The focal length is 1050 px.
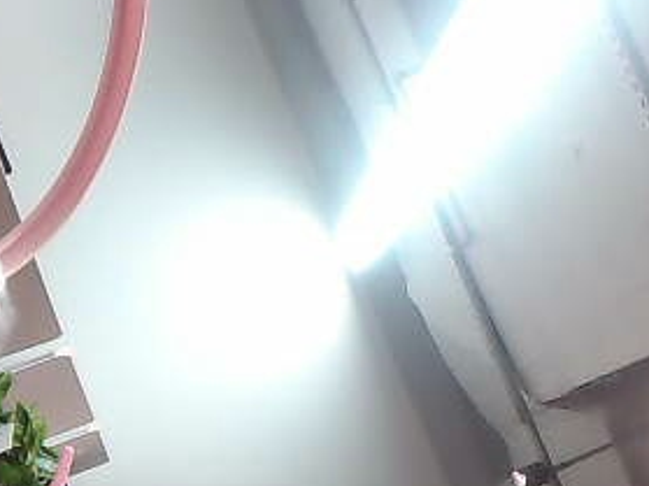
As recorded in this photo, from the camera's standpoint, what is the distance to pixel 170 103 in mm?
5259

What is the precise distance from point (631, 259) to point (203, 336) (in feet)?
7.529

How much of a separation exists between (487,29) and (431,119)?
0.607 meters

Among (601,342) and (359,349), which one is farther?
(359,349)

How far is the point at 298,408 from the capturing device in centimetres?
499.3

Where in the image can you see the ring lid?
(119, 19)

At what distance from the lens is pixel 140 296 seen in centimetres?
494.1

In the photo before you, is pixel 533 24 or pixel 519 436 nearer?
pixel 533 24

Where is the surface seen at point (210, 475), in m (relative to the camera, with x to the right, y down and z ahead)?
(-0.524, 1.069, 4.792)

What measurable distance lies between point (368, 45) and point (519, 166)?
4.274 feet

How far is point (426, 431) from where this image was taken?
5.131 m

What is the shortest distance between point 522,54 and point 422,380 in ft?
7.118

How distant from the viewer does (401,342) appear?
17.112 ft

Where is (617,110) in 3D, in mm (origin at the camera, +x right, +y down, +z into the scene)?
(847, -382, 3087)

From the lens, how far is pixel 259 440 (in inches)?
192.99

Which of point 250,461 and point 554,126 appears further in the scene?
point 250,461

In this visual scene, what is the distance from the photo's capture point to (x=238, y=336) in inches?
197.18

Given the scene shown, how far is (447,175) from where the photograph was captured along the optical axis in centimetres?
429.4
